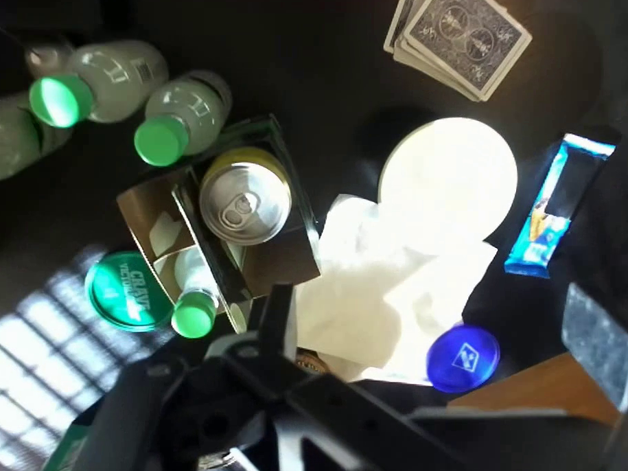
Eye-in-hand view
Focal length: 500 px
range the green-capped bottle at <194, 302> to the can at <244, 202>	0.069m.
depth to point <518, 192>	0.464m.
the green-capped bottle at <194, 302> camera depth	0.312m.
